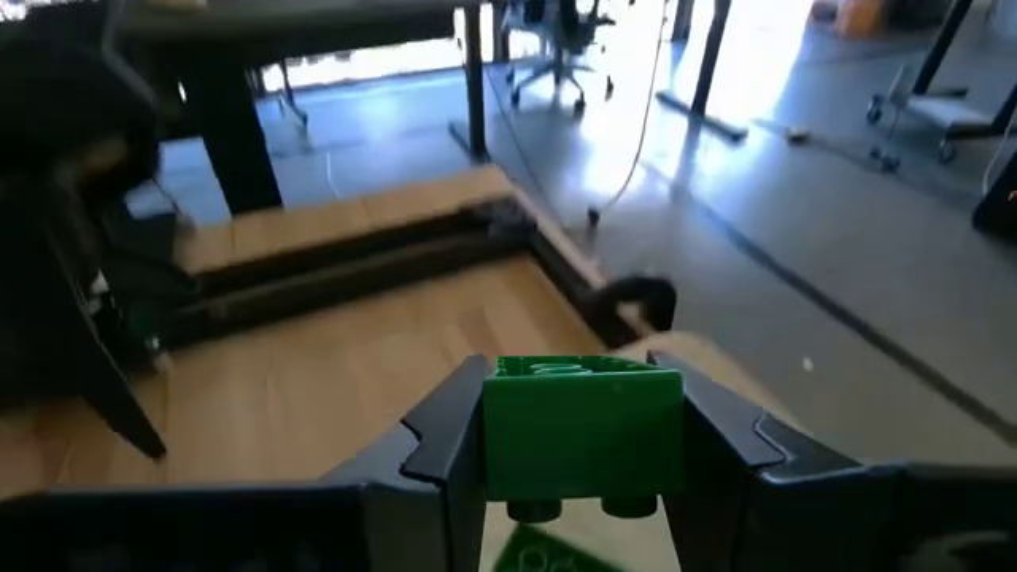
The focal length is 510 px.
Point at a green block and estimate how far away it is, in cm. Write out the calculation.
Pixel: (580, 412)
Edges: (485, 428), (680, 428)
Size in the image = 680 - 485 = 195 px
Actual size ~ 3.1 cm
Distance from the camera = focal length * actual size / size in the image = 510 * 3.1 / 195 = 8.1 cm
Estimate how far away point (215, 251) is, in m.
0.480
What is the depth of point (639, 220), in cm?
224.4
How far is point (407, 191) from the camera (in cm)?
57.5
